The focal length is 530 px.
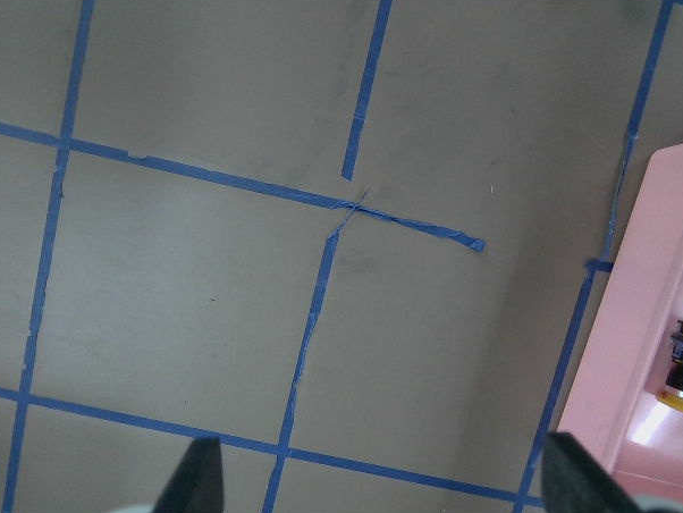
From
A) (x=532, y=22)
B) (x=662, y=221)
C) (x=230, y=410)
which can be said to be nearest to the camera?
(x=662, y=221)

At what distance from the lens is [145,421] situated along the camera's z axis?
490 mm

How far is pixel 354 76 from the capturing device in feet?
1.479

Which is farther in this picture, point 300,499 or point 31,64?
point 300,499

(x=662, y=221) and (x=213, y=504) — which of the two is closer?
(x=213, y=504)

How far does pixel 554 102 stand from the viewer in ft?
1.502

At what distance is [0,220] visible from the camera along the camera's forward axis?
0.461 metres

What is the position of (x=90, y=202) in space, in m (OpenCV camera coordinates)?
(-0.220, -0.047, 0.460)

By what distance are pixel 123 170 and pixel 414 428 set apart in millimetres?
353

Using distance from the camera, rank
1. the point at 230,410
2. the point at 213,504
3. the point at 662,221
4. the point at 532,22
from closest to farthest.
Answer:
the point at 213,504 < the point at 662,221 < the point at 532,22 < the point at 230,410

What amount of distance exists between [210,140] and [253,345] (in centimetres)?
18.7

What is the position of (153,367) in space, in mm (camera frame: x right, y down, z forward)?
(-173, 102, 483)

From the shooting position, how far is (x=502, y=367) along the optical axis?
0.491 metres

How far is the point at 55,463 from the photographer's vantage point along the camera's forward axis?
0.494 meters

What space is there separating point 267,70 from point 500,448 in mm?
407

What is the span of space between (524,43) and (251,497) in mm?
482

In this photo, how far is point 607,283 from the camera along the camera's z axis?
481 mm

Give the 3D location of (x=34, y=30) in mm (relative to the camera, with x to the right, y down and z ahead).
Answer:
(-258, -190, 439)

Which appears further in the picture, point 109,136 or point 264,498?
point 264,498

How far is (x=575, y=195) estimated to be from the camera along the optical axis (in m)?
0.470

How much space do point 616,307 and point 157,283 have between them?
15.84 inches

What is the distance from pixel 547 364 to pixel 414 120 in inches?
10.07

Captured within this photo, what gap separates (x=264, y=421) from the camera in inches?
19.41
